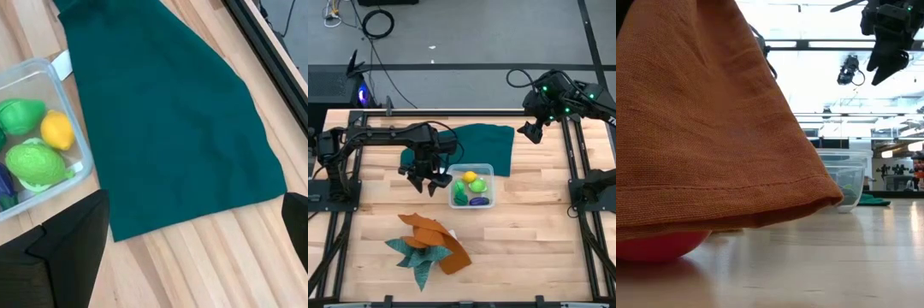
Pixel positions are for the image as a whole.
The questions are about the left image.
Say how far the tool tip is from the dark green cloth at (x=170, y=120).
(A) 19.4 centimeters
(B) 27.7 centimeters
B
